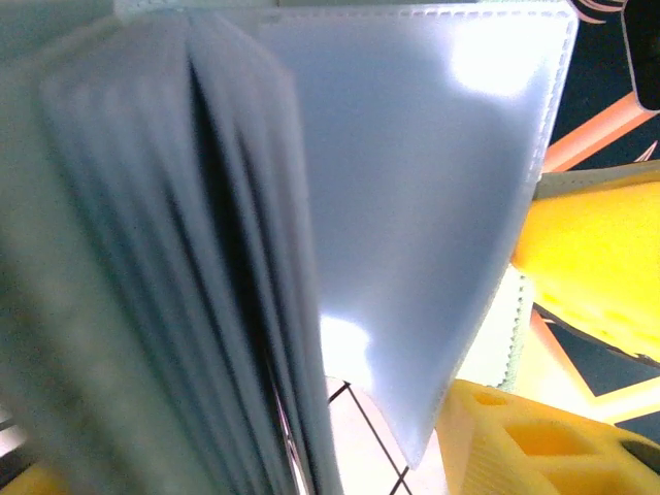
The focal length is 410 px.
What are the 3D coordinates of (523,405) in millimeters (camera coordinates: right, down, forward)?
(37, 29, 76)

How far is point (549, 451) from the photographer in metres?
0.073

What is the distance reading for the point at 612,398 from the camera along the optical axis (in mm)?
592

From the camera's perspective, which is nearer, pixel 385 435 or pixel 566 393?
pixel 385 435

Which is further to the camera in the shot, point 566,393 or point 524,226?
point 566,393

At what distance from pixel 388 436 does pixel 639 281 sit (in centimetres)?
36.6

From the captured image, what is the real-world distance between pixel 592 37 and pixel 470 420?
66.0 cm

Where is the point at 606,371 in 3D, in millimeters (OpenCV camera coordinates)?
(409, 179, 592)

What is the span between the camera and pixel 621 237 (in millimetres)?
86

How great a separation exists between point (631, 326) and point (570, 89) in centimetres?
60.2

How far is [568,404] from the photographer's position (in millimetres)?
622

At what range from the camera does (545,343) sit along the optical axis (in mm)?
633

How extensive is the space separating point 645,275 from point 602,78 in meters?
0.604

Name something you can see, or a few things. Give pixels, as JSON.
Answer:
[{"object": "clear inner sleeves", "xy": [413, 206]}]

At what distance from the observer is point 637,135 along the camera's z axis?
53.4 centimetres

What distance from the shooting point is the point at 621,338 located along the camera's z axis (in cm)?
11.0

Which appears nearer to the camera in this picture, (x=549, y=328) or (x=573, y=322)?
(x=573, y=322)

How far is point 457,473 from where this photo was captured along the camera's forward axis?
81 millimetres
